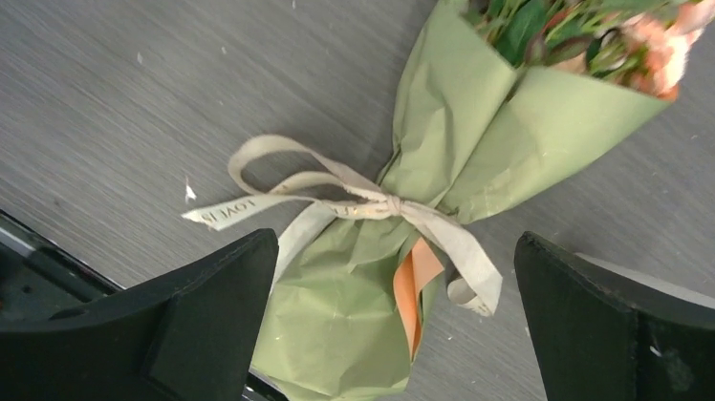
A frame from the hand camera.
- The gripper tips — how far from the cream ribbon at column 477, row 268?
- I'd put it at 189 mm.
